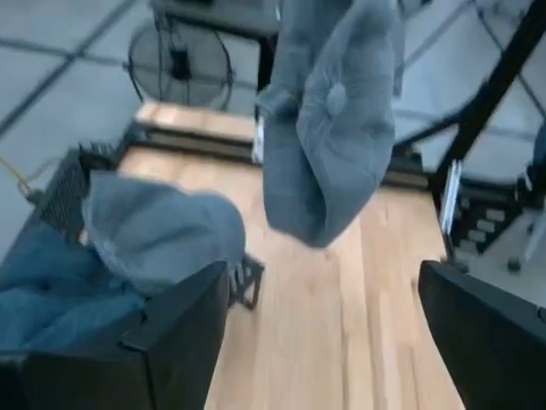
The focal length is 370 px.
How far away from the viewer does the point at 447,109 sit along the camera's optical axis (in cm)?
287.1

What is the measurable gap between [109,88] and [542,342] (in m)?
2.810

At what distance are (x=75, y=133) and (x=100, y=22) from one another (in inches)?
58.05

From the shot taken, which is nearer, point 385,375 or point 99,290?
point 99,290

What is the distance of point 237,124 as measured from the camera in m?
0.966

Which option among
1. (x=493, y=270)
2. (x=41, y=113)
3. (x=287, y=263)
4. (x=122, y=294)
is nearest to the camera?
(x=122, y=294)

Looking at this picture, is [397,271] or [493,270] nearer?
[397,271]

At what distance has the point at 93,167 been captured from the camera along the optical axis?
0.806 meters

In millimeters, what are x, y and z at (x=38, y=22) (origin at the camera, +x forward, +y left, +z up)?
(2977, 1853, 1444)

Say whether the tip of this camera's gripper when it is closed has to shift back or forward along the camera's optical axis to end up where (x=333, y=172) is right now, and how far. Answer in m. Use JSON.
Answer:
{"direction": "forward", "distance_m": 0.111}

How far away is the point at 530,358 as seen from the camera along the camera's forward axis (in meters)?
0.062

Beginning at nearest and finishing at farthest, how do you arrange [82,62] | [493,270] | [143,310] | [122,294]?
[143,310] < [122,294] < [493,270] < [82,62]

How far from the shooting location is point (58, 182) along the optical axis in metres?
1.109

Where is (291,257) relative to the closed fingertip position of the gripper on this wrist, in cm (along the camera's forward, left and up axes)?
(60.4, -2.2, -8.2)

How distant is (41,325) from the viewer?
1.088ft

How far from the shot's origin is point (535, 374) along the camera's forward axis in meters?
0.061

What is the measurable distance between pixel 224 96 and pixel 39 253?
2172mm

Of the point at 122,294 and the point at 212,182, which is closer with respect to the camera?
the point at 122,294

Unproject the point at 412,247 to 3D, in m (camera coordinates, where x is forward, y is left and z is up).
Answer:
(0.763, -0.294, -0.090)

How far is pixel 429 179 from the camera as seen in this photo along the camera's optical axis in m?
0.899

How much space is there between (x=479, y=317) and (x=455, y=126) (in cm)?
77.3

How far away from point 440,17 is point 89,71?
12.464ft

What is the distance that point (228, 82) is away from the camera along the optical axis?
7.308 feet

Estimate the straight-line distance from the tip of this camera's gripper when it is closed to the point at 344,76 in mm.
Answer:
131

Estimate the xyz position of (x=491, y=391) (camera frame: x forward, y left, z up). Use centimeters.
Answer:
(7.2, -4.5, -3.8)

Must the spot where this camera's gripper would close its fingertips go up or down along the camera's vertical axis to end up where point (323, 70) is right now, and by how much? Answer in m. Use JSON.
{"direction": "up", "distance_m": 0.094}

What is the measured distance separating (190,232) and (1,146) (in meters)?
2.126
